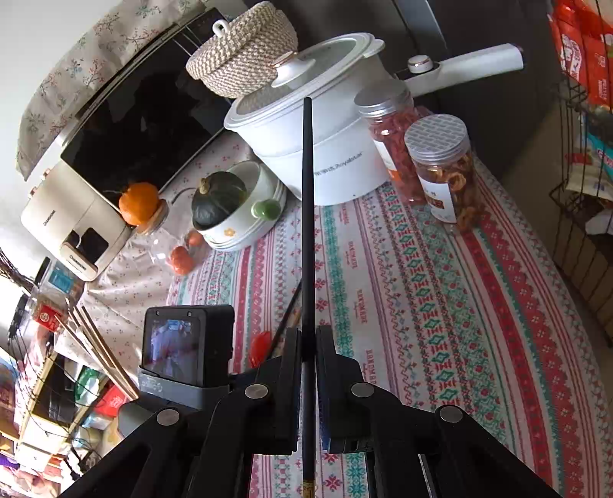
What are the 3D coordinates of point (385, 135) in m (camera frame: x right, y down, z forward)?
(0.080, -0.125, 0.263)

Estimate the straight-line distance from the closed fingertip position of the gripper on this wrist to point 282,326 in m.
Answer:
0.221

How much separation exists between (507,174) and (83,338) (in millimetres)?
940

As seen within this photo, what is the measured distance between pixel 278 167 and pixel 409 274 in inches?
8.56

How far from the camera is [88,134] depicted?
40.3 centimetres

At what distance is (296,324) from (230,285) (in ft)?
0.516

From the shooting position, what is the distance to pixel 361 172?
0.343 meters

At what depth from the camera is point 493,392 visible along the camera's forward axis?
0.179 meters

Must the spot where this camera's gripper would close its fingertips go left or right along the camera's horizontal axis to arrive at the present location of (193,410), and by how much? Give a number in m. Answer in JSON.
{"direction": "left", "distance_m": 0.074}

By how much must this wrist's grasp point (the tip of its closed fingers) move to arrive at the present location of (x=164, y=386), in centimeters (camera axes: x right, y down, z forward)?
(-10.5, 5.8, 4.1)

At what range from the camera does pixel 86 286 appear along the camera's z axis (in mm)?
610

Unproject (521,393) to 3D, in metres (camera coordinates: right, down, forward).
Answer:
(0.177, 0.113, 0.163)

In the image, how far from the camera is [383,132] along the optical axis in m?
0.261

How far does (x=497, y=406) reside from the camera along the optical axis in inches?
6.72

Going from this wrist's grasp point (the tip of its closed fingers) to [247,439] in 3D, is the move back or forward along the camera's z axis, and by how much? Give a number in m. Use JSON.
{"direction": "back", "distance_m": 0.069}

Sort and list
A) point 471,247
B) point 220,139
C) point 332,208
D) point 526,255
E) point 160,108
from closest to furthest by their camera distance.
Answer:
point 526,255, point 471,247, point 332,208, point 160,108, point 220,139

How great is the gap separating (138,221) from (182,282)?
150 millimetres

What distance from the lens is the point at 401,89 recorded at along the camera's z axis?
0.751ft

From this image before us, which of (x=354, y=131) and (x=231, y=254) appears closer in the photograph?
(x=354, y=131)

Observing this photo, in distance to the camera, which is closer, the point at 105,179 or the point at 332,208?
the point at 332,208

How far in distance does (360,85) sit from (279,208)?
7.91 inches

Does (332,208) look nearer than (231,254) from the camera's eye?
Yes

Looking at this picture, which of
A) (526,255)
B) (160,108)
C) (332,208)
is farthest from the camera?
(160,108)

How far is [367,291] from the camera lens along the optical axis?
0.307 metres

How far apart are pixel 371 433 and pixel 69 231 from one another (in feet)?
2.499

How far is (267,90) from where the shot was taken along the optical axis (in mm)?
340

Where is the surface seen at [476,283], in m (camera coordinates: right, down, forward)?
(0.166, 0.026, 0.243)
